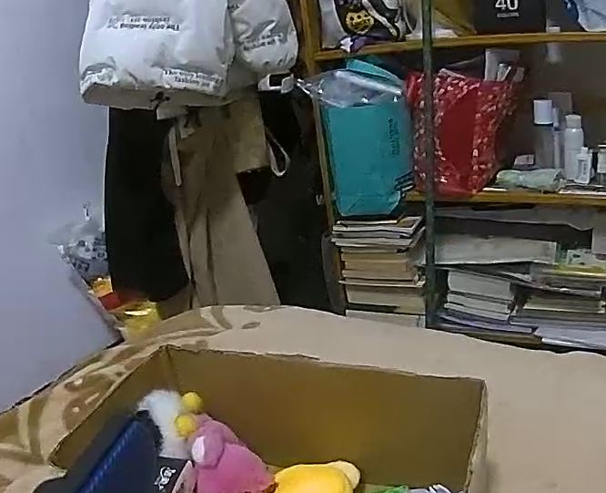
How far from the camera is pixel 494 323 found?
47.13 inches

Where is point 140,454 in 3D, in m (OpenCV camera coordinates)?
(-0.033, 0.040, 0.103)

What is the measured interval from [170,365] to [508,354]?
34.6 centimetres

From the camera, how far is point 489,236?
47.08 inches

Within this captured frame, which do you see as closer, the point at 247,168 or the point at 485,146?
the point at 485,146

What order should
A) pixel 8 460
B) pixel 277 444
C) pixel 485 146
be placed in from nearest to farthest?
pixel 277 444, pixel 8 460, pixel 485 146

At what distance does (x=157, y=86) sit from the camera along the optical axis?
970mm

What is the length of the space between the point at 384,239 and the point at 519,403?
30.76 inches

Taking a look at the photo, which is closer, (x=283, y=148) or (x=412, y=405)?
(x=412, y=405)

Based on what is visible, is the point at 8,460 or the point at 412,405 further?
the point at 8,460

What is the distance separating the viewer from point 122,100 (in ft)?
3.37

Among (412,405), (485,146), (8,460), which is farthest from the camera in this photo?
(485,146)

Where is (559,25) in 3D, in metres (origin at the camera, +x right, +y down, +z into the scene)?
(0.503, -0.455, 0.988)

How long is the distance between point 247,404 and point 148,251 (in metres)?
0.94

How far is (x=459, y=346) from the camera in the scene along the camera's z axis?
1.921ft

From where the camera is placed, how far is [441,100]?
3.556 ft

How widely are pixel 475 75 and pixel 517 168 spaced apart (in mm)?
238

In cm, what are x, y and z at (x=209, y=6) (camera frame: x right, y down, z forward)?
(-18.8, -44.9, 99.0)

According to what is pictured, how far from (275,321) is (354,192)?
577mm

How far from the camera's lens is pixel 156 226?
1276 mm

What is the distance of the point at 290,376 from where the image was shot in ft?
1.25

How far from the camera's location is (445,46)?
1079 mm

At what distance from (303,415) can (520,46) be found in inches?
38.19
